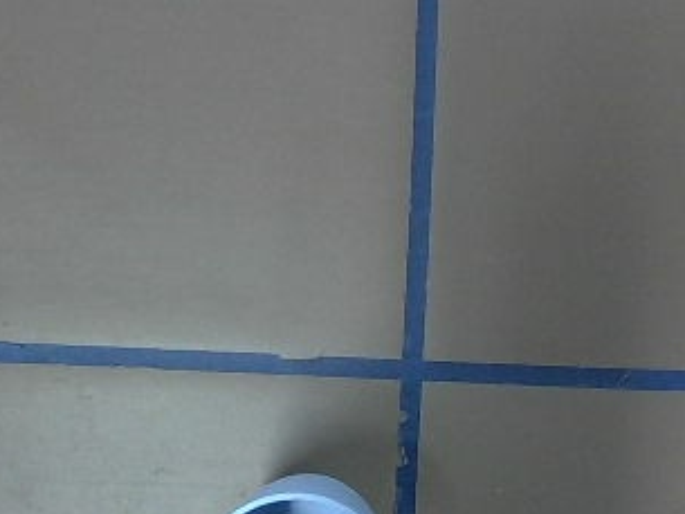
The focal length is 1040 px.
Looking through the camera, point (531, 497) is about 19.4in away.
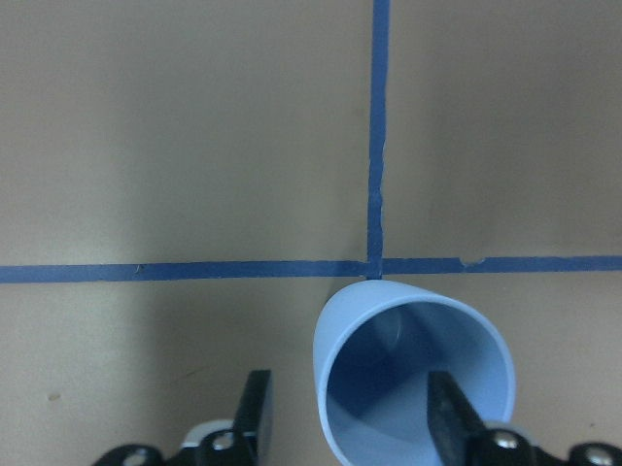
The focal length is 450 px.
Looking through the camera, point (19, 153) is about 9.9in away.
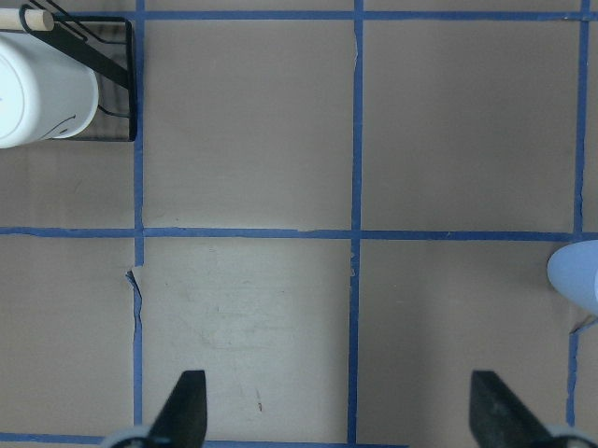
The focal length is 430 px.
Looking through the camera, point (132, 423) is about 19.3in away.
